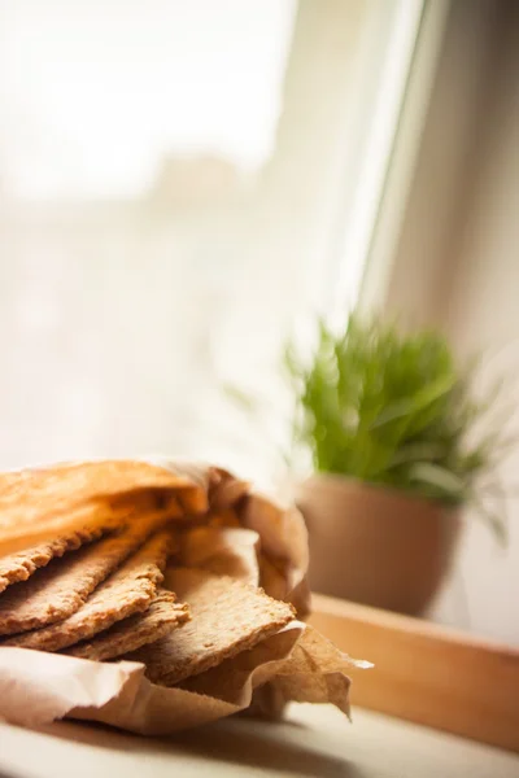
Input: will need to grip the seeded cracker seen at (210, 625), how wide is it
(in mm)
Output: 51 mm
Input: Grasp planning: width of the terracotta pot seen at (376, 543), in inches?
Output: 4.7 in
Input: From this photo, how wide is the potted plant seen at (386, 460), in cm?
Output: 13.6 cm
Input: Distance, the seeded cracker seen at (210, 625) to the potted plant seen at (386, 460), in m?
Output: 0.352 m
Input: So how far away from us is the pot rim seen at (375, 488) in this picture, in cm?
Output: 96.5 cm
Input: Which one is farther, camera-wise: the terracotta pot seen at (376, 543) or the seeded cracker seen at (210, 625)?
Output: The terracotta pot
